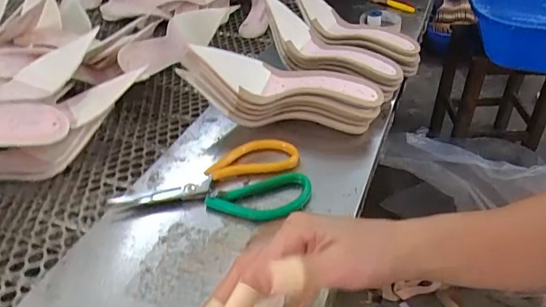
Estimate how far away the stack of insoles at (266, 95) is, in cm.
51.8
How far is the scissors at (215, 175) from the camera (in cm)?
44.9
